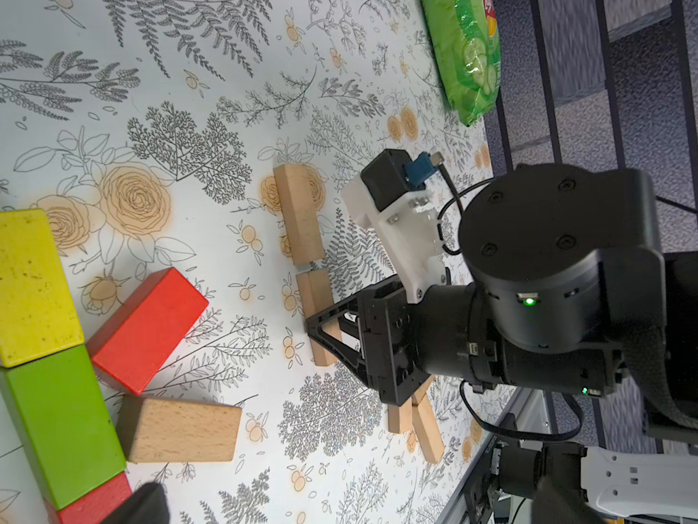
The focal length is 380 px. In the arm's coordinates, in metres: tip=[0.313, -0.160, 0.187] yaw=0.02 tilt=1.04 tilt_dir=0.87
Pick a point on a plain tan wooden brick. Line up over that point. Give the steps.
Plain tan wooden brick: pixel (165, 430)
Where the gripper would land: (133, 443)
Offset right in the image ≈ 0.015 m
Offset up in the image ≈ 0.005 m
Image right, in the arm's axes = (cos(yaw), sin(yaw)) = (cos(0.02), sin(0.02)) = (1.000, 0.020)
Image up, in the arm's axes = (-sin(yaw), cos(yaw)) = (-0.020, 1.000)
Move = offset right * image right + offset up * image up = 0.015 * (1.000, 0.020) + 0.005 * (-0.020, 1.000) = (0.015, 0.005) m
New position = tip + move = (0.313, -0.160) + (0.015, 0.005) = (0.328, -0.155) m
Length of the move = sqrt(0.015^2 + 0.005^2) = 0.016 m
Already lined up (within 0.02 m)? 0.016 < 0.02, so yes
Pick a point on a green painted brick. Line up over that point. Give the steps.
Green painted brick: pixel (50, 390)
Where the gripper would land: (133, 443)
Offset right in the image ≈ -0.038 m
Offset up in the image ≈ 0.025 m
Image right, in the arm's axes = (cos(yaw), sin(yaw)) = (cos(0.02), sin(0.02)) = (1.000, 0.020)
Image up, in the arm's axes = (-sin(yaw), cos(yaw)) = (-0.020, 1.000)
Move = offset right * image right + offset up * image up = -0.038 * (1.000, 0.020) + 0.025 * (-0.020, 1.000) = (-0.038, 0.024) m
New position = tip + move = (0.313, -0.160) + (-0.038, 0.024) = (0.275, -0.136) m
Length of the move = sqrt((-0.038)^2 + 0.024^2) = 0.045 m
Already lined up (within 0.02 m)? 0.045 >= 0.02, so no
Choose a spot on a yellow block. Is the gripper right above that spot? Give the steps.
Yellow block: pixel (5, 246)
Where the gripper would land: (133, 443)
Offset right in the image ≈ -0.060 m
Offset up in the image ≈ 0.079 m
Image right, in the arm's axes = (cos(yaw), sin(yaw)) = (cos(0.02), sin(0.02)) = (1.000, 0.020)
Image up, in the arm's axes = (-sin(yaw), cos(yaw)) = (-0.020, 1.000)
Move = offset right * image right + offset up * image up = -0.060 * (1.000, 0.020) + 0.079 * (-0.020, 1.000) = (-0.062, 0.078) m
New position = tip + move = (0.313, -0.160) + (-0.062, 0.078) = (0.251, -0.082) m
Length of the move = sqrt((-0.062)^2 + 0.078^2) = 0.100 m
Lined up (within 0.02 m)? 0.100 >= 0.02, so no
